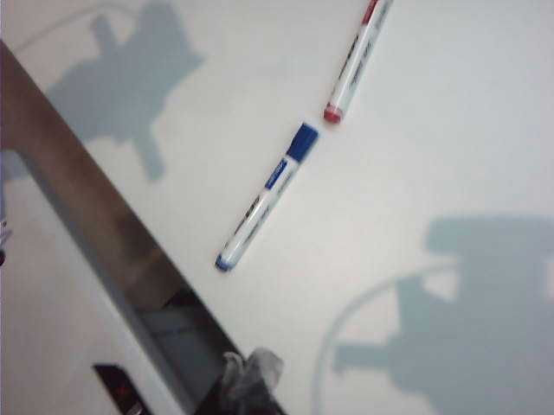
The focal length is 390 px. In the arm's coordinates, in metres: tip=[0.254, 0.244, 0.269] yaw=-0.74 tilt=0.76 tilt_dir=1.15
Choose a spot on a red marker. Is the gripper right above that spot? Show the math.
Red marker: at (355, 60)
Where the gripper would land: (356, 298)
Error right in the image ≈ 0.004 m
Error up in the image ≈ 0.194 m
Image right, in the arm's axes = (cos(yaw), sin(yaw)) = (cos(-0.74), sin(-0.74)) = (0.738, -0.674)
Image up, in the arm's axes = (-sin(yaw), cos(yaw)) = (0.674, 0.738)
Move = error right × image right + error up × image up = 0.004 × (0.738, -0.674) + 0.194 × (0.674, 0.738) = (0.134, 0.140) m
Target = tip + move = (0.254, 0.244) + (0.134, 0.140) = (0.388, 0.384) m
Distance to move = √(0.134² + 0.140²) = 0.194 m
Lined up (within 0.02 m)? 0.194 ≥ 0.02, so no
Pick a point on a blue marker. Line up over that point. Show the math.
Blue marker: at (264, 199)
Where the gripper would land: (356, 298)
Error right in the image ≈ -0.076 m
Error up in the image ≈ 0.081 m
Image right, in the arm's axes = (cos(yaw), sin(yaw)) = (cos(-0.74), sin(-0.74)) = (0.738, -0.674)
Image up, in the arm's axes = (-sin(yaw), cos(yaw)) = (0.674, 0.738)
Move = error right × image right + error up × image up = -0.076 × (0.738, -0.674) + 0.081 × (0.674, 0.738) = (-0.001, 0.111) m
Target = tip + move = (0.254, 0.244) + (-0.001, 0.111) = (0.253, 0.355) m
Distance to move = √((-0.001)² + 0.111²) = 0.111 m
Lined up before the move (within 0.02 m)? 0.111 ≥ 0.02, so no
